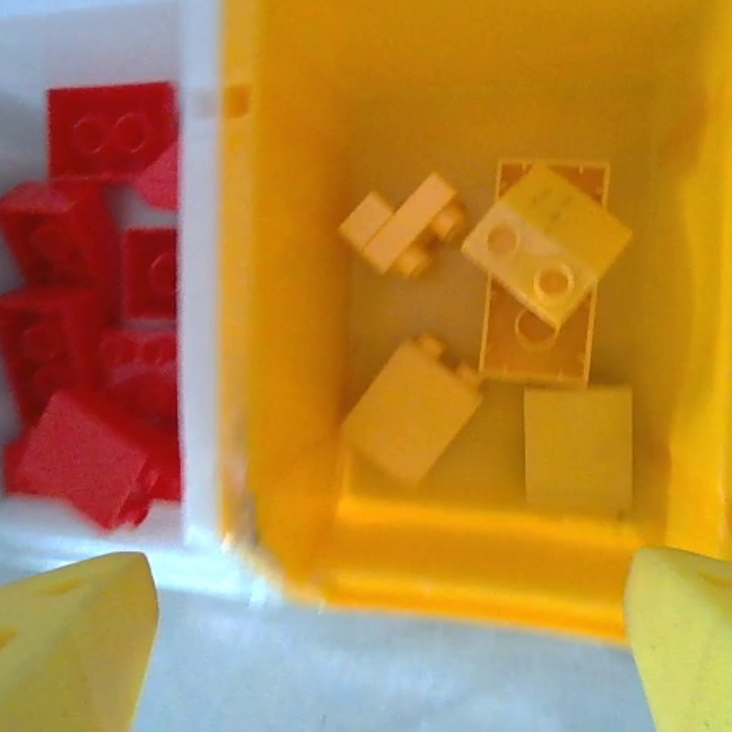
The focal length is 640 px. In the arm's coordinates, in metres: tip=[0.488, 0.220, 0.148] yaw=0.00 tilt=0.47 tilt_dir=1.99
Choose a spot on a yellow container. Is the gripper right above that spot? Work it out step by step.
Yellow container: pixel (483, 578)
Where the gripper would land: (462, 436)
Gap right in the picture: about 0.008 m
Gap up in the picture: about -0.036 m
Picture right, in the arm's axes = (cos(yaw), sin(yaw)) = (cos(0.00), sin(0.00)) = (1.000, 0.000)
Picture up, in the arm's axes = (-sin(yaw), cos(yaw)) = (0.000, 1.000)
Move = gap right * picture right + gap up * picture up = 0.008 * (1.000, 0.000) + (-0.036) * (0.000, 1.000) = (0.008, -0.036) m
Goal = tip + move = (0.488, 0.220) + (0.008, -0.036) = (0.496, 0.184) m
Distance to move = sqrt(0.008^2 + (-0.036)^2) = 0.037 m
Lined up (within 0.02 m)? 0.037 >= 0.02, so no
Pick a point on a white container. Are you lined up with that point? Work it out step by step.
White container: pixel (28, 25)
Where the gripper would land: (462, 436)
Gap right in the picture: about -0.106 m
Gap up in the picture: about 0.118 m
Picture right, in the arm's axes = (cos(yaw), sin(yaw)) = (cos(0.00), sin(0.00)) = (1.000, 0.000)
Picture up, in the arm's axes = (-sin(yaw), cos(yaw)) = (0.000, 1.000)
Move = gap right * picture right + gap up * picture up = -0.106 * (1.000, 0.000) + 0.118 * (0.000, 1.000) = (-0.106, 0.118) m
Goal = tip + move = (0.488, 0.220) + (-0.106, 0.118) = (0.382, 0.338) m
Distance to move = sqrt((-0.106)^2 + 0.118^2) = 0.159 m
Lined up (within 0.02 m)? 0.159 >= 0.02, so no
